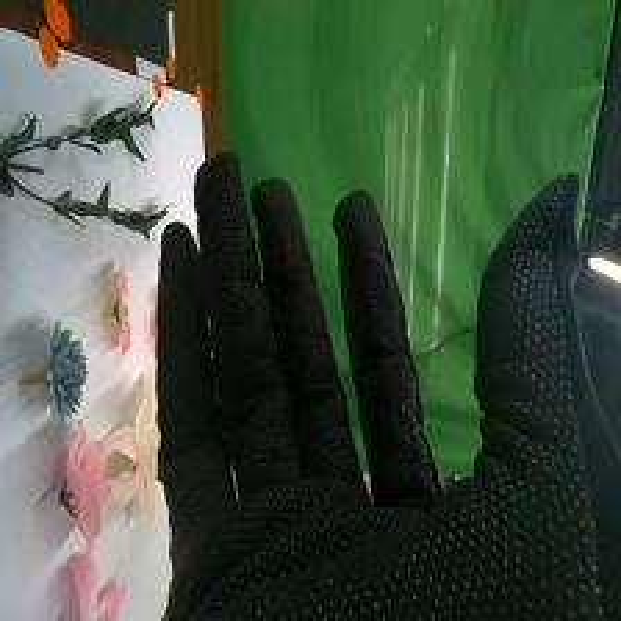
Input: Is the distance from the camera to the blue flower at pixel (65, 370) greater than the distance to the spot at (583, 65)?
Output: no
